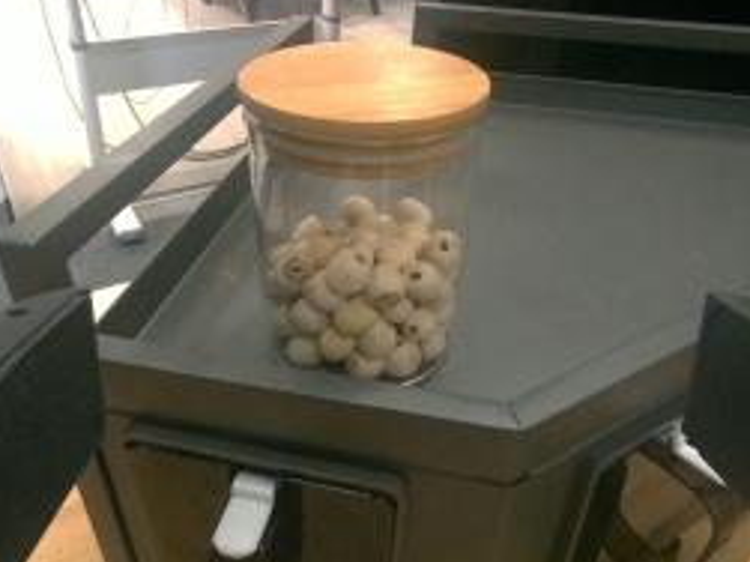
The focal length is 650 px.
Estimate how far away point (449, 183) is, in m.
0.166
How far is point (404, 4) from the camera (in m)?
3.621
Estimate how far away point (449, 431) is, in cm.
16.2
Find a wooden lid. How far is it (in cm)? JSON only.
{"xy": [345, 91], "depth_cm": 16.3}
